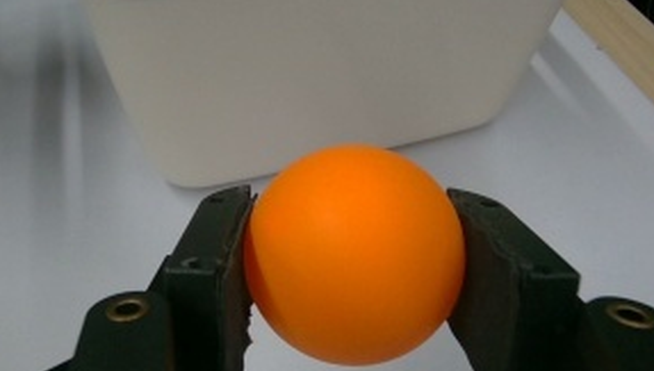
Which object, the orange ball at 354,253 or the spot at pixel 103,35, has more distance to the camera?
spot at pixel 103,35
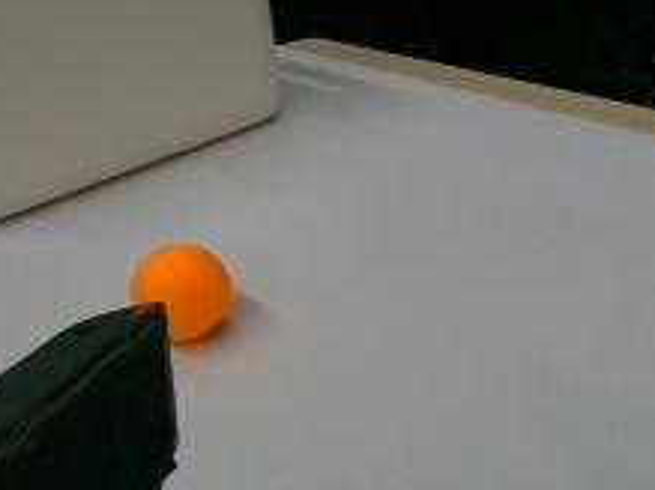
Which object, the ball at 183,288 or the spot at pixel 626,177, has more distance to the camera?
spot at pixel 626,177
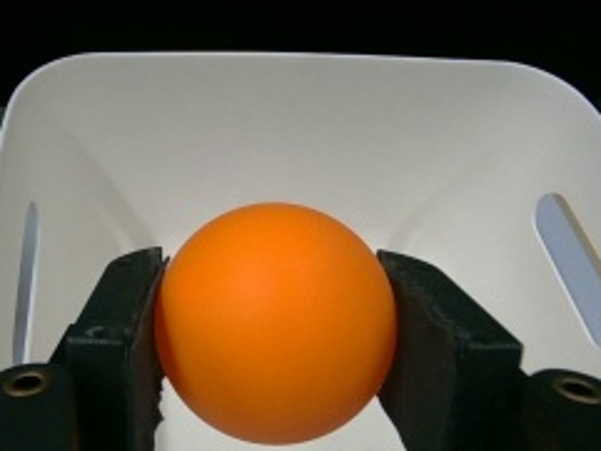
Which object, the spot at pixel 470,265 or the smooth orange ball at 275,320, has more distance to the camera?
spot at pixel 470,265
